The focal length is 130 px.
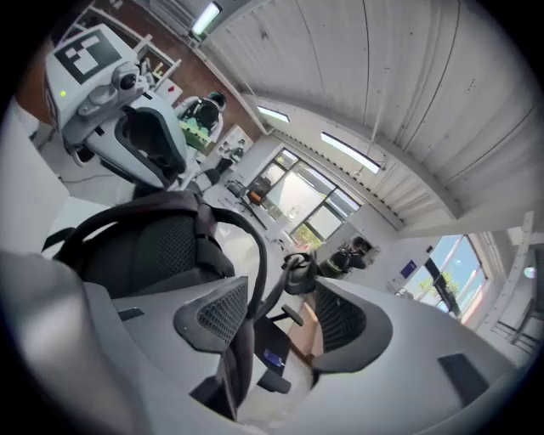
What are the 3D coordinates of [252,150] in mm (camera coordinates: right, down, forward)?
(-1011, -2649, 4761)

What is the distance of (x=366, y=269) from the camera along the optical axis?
2651 millimetres

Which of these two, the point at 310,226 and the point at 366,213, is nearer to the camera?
the point at 366,213

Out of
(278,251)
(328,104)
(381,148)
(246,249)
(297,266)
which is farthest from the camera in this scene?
(278,251)

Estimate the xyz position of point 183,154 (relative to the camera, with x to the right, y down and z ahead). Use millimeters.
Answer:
(-108, -72, 119)

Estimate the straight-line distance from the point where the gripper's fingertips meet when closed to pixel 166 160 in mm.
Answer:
163

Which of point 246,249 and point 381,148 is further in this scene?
point 246,249

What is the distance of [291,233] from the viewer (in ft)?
13.577

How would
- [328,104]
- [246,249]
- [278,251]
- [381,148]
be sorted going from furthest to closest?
[278,251], [246,249], [328,104], [381,148]

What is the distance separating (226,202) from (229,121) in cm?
285.5

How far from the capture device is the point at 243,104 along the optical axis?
3323 mm

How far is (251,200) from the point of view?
4.130 m

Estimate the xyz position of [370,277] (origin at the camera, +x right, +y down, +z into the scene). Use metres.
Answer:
(2.295, 1.504, 2.579)

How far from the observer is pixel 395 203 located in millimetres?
2331

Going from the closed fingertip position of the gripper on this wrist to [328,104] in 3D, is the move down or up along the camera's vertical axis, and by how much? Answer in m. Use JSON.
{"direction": "up", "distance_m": 1.989}

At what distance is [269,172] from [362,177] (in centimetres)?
319.6

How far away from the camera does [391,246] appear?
100.96 inches

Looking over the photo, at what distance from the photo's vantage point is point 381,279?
2.486m

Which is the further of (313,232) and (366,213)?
(313,232)

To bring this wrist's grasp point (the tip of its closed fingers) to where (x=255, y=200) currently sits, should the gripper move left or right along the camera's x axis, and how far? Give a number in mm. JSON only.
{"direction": "left", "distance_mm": 704}

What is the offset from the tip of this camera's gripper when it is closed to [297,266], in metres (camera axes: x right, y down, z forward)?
(0.110, 0.194, 0.500)

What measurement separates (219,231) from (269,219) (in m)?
1.995

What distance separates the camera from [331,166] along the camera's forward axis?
3576mm

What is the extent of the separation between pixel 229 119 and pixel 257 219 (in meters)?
3.593

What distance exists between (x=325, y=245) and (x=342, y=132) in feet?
8.319

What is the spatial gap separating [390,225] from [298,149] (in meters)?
3.686

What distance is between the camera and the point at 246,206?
4.270 m
